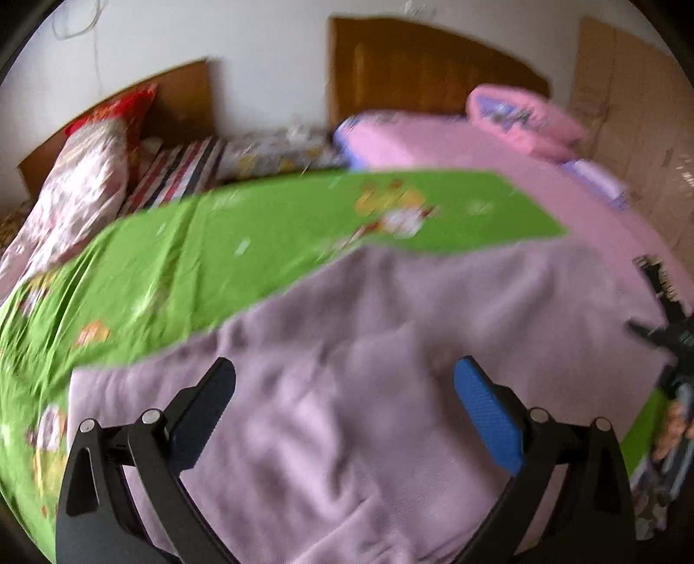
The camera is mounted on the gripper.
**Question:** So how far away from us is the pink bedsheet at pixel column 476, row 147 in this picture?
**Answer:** Approximately 894 mm

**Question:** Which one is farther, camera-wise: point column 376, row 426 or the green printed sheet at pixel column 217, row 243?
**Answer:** The green printed sheet at pixel column 217, row 243

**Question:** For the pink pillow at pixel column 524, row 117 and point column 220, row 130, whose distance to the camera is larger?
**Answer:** Point column 220, row 130

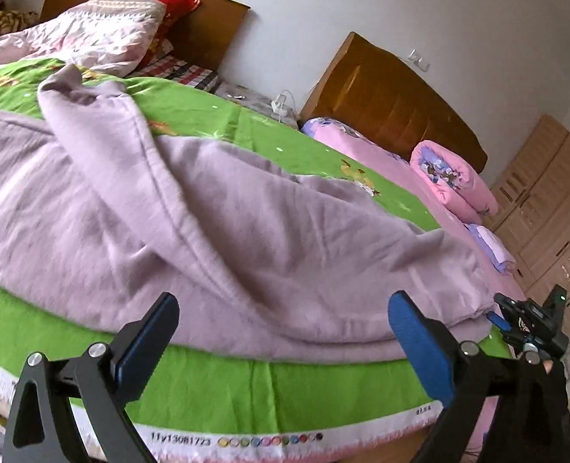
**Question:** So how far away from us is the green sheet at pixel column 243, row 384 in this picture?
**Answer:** Approximately 143 mm

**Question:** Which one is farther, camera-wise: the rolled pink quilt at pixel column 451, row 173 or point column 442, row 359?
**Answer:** The rolled pink quilt at pixel column 451, row 173

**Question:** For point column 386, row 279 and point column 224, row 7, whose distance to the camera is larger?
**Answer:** Point column 224, row 7

